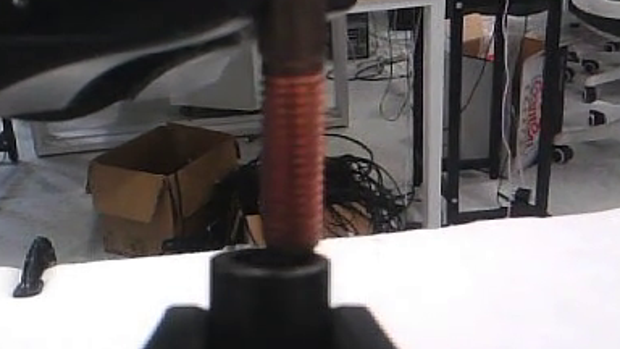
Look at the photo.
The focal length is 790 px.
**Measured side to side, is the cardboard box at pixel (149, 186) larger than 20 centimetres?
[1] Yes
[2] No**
[1] Yes

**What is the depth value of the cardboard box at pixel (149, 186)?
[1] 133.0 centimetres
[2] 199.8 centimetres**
[2] 199.8 centimetres

